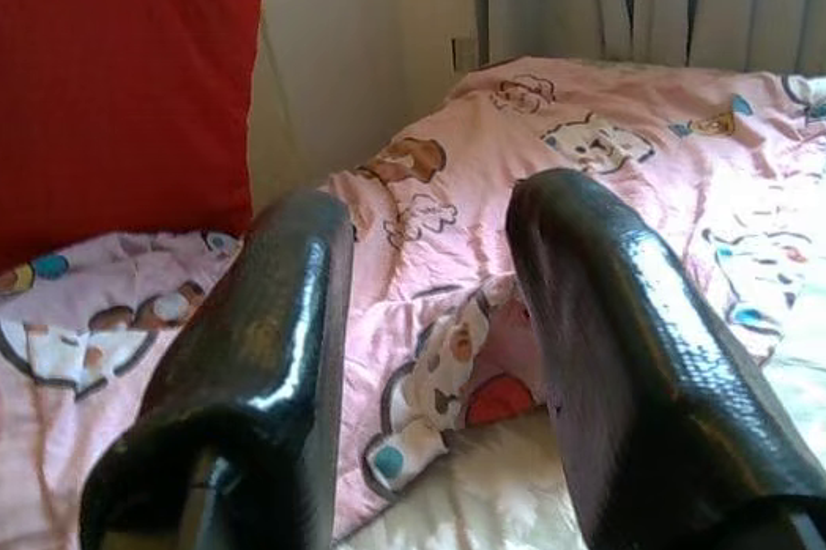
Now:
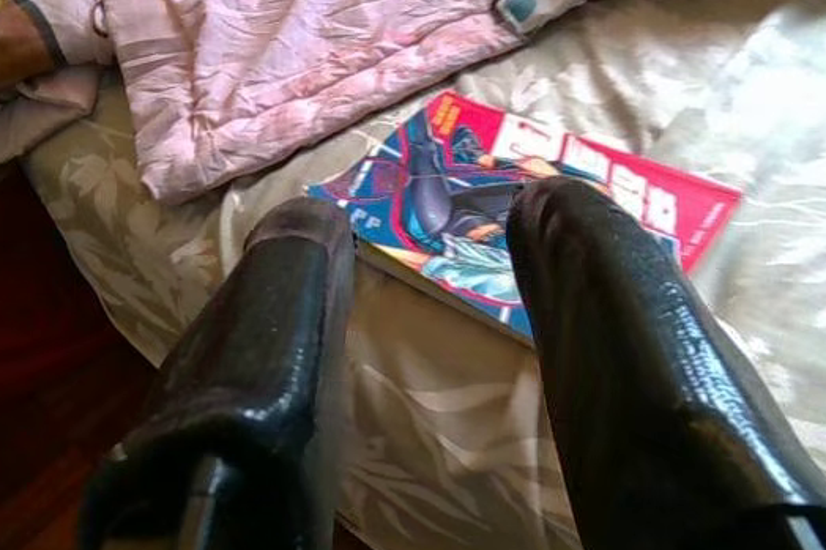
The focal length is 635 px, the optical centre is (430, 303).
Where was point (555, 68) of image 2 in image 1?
[425, 531]
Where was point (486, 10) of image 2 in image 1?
[357, 464]
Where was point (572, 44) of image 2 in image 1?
[441, 494]
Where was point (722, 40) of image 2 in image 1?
hidden
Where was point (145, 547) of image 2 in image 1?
on the gripper
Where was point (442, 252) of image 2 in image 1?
out of view
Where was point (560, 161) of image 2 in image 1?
out of view
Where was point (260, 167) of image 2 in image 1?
out of view
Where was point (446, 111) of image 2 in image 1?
out of view
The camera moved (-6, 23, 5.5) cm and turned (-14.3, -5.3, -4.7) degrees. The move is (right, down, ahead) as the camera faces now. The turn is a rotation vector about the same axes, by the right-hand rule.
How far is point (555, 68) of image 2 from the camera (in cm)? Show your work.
Same point in image 1: (425, 531)
Lens distortion: small
With the camera's turn undone = (425, 531) rotated by (14.3, 5.3, 4.7) degrees = (471, 365)
Disparity in y = 365 - 68 = 297 px
Pixels from centre = 365 - 303 = 62 px
Depth = (focal length * move down - pixels from centre * move ahead) / disparity = (635 * 23 - 62 * 5.5) / 297 = (14605 - 341) / 297 = 14264 / 297 = 48.0 cm
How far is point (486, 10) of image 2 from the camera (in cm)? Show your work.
Same point in image 1: (357, 464)
Lens distortion: small
With the camera's turn undone = (357, 464) rotated by (14.3, 5.3, 4.7) degrees = (411, 298)
Disparity in y = 298 - 10 = 288 px
Pixels from centre = 298 - 303 = -5 px
Depth = (focal length * move down - pixels from centre * move ahead) / disparity = (635 * 23 - (-5) * 5.5) / 288 = (14605 - (-27.5)) / 288 = 14632.5 / 288 = 50.8 cm
